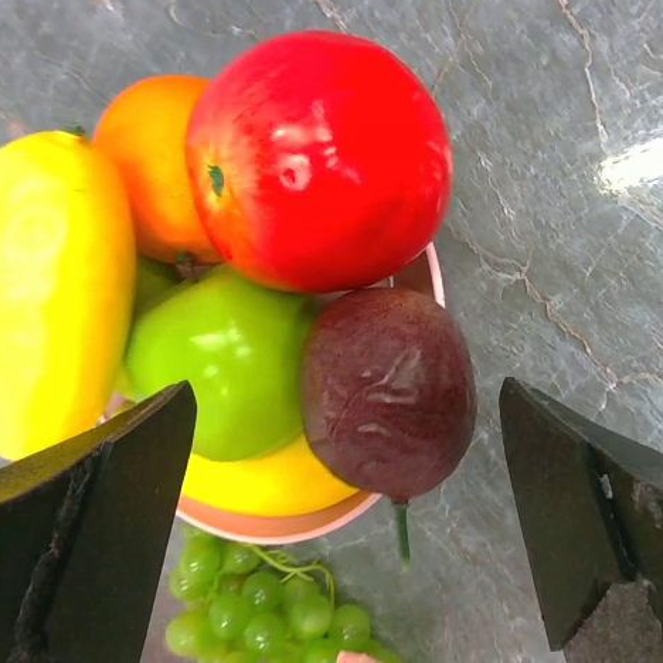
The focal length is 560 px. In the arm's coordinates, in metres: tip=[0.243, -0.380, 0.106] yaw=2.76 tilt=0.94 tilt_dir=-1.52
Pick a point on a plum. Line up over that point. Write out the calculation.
Plum: at (388, 376)
Going straight down, the gripper lands at: (361, 389)
Offset right in the image ≈ 0.007 m
Offset up in the image ≈ 0.004 m
Image right, in the arm's axes = (cos(yaw), sin(yaw)) = (cos(2.76), sin(2.76)) = (-0.928, 0.372)
Image up, in the arm's axes = (-sin(yaw), cos(yaw)) = (-0.372, -0.928)
Move = offset right × image right + offset up × image up = 0.007 × (-0.928, 0.372) + 0.004 × (-0.372, -0.928) = (-0.008, -0.001) m
Target = tip + move = (0.243, -0.380) + (-0.008, -0.001) = (0.235, -0.381) m
Length of the move = √((-0.008)² + (-0.001)²) = 0.008 m
Lined up before the move (within 0.02 m)? 0.008 < 0.02, so yes
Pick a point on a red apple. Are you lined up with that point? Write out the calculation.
Red apple: at (319, 156)
Going straight down, the gripper lands at: (361, 389)
Offset right in the image ≈ -0.004 m
Offset up in the image ≈ 0.062 m
Image right, in the arm's axes = (cos(yaw), sin(yaw)) = (cos(2.76), sin(2.76)) = (-0.928, 0.372)
Image up, in the arm's axes = (-sin(yaw), cos(yaw)) = (-0.372, -0.928)
Move = offset right × image right + offset up × image up = -0.004 × (-0.928, 0.372) + 0.062 × (-0.372, -0.928) = (-0.019, -0.059) m
Target = tip + move = (0.243, -0.380) + (-0.019, -0.059) = (0.224, -0.439) m
Length of the move = √((-0.019)² + (-0.059)²) = 0.062 m
Lined up (within 0.02 m)? 0.062 ≥ 0.02, so no
